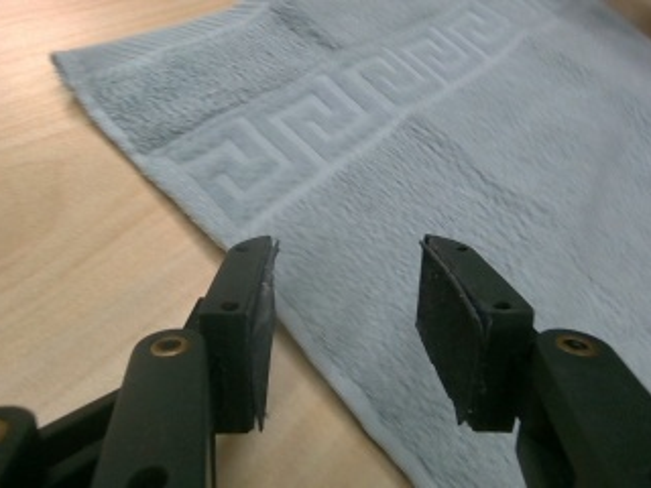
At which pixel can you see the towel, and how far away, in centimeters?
(505, 153), 21.3 centimeters

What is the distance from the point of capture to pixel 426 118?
207mm

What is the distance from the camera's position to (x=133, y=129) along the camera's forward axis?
15.7cm

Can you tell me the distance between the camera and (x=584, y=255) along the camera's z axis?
0.629 ft

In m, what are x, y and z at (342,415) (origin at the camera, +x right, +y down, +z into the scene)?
(0.005, 0.050, 0.129)

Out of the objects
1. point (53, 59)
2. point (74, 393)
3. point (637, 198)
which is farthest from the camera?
point (637, 198)

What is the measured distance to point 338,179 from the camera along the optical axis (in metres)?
0.170

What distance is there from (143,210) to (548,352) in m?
0.123

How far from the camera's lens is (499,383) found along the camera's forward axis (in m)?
0.075

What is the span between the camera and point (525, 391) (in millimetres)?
72

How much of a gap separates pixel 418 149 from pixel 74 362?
5.98 inches

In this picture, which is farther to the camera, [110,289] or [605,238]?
[605,238]

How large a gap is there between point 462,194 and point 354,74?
7.7cm

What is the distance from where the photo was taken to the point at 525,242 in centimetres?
18.5

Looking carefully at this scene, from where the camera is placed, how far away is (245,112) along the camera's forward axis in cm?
17.7

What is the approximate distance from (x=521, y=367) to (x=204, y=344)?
52mm

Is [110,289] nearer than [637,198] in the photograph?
Yes

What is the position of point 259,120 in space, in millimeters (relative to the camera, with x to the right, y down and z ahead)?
(-27, -49, 176)
